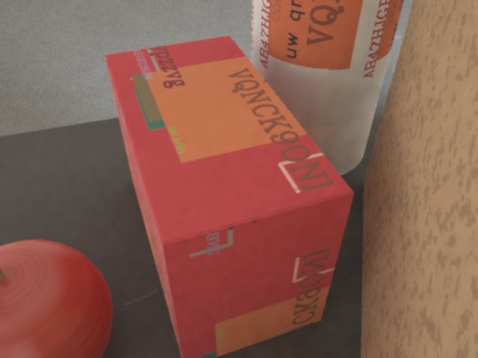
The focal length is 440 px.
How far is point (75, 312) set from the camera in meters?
0.148

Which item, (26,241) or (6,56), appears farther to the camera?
(6,56)

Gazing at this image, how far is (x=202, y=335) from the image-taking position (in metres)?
0.166

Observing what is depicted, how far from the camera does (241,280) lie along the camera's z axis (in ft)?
0.495

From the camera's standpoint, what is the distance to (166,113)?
0.560ft

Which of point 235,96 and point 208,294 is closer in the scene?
point 208,294

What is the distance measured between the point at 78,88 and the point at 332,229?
83.52 inches

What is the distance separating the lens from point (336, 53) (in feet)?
0.678

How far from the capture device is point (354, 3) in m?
0.191

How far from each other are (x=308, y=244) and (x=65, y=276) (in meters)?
0.085

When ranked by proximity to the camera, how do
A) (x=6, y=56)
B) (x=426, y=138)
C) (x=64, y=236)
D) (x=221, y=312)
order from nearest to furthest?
(x=426, y=138), (x=221, y=312), (x=64, y=236), (x=6, y=56)

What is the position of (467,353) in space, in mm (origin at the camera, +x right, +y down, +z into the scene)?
(41, 32, 80)

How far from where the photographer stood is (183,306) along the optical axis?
149 millimetres

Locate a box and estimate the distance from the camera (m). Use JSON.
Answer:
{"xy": [227, 195], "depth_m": 0.138}

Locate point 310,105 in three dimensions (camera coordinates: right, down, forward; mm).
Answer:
(37, -38, 228)

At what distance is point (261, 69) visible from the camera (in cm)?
23.3

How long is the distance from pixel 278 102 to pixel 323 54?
4.8 cm

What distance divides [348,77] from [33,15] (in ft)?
9.640
